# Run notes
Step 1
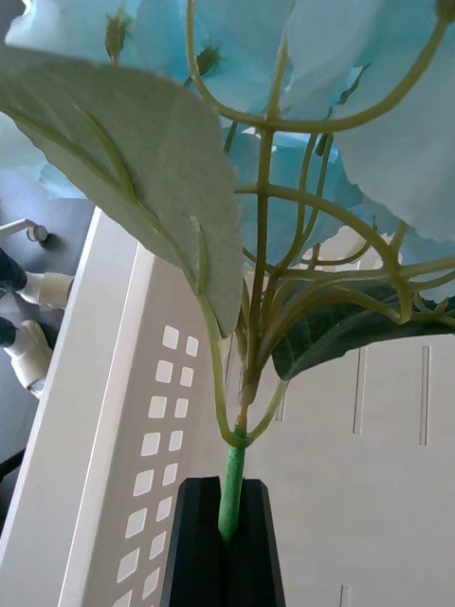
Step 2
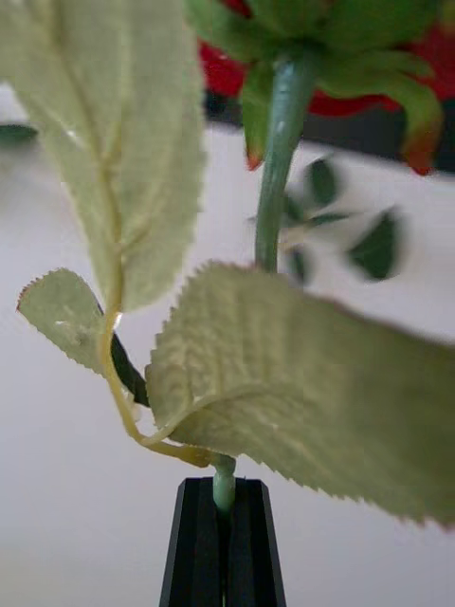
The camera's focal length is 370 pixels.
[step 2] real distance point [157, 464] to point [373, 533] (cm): 27
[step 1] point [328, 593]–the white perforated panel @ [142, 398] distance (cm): 19
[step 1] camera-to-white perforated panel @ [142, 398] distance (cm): 25
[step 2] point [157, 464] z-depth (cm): 33
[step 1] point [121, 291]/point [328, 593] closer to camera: point [328, 593]
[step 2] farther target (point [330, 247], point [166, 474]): point [330, 247]
